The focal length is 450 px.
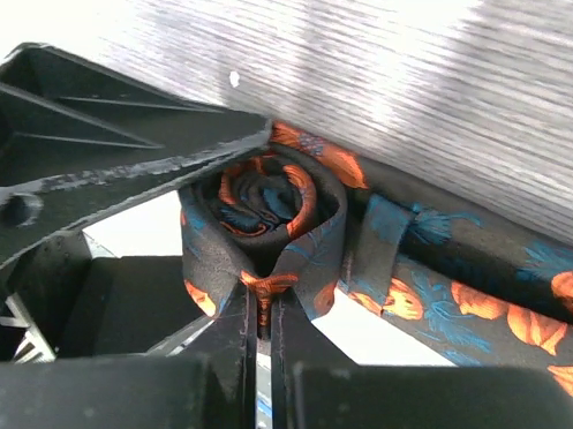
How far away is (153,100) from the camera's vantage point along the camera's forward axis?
14.7 cm

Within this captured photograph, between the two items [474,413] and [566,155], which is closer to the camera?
[474,413]

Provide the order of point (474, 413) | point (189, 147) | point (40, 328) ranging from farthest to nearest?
point (40, 328) > point (189, 147) > point (474, 413)

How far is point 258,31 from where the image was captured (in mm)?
139

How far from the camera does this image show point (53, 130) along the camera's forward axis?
5.20 inches

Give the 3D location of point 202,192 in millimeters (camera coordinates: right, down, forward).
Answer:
(-27, -7, 145)

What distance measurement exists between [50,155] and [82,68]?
3.2cm

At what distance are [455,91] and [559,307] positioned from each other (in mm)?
63

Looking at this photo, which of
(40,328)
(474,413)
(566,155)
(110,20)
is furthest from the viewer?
(110,20)

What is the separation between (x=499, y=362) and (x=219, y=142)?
0.345 feet

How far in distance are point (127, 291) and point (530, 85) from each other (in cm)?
16.5

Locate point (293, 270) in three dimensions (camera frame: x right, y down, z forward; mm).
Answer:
(2, 16, 126)

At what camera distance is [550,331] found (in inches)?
4.59

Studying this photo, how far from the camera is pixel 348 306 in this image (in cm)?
18.9

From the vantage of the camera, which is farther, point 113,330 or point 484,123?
point 113,330

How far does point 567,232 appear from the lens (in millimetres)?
114

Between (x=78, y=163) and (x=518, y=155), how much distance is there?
11.5 centimetres

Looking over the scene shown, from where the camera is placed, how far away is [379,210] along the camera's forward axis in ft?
0.45

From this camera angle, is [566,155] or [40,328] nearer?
[566,155]

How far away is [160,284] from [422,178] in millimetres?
121

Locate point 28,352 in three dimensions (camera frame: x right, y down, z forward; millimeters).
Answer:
(-98, 52, 165)

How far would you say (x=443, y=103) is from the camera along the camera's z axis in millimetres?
116

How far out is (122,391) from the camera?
32 millimetres
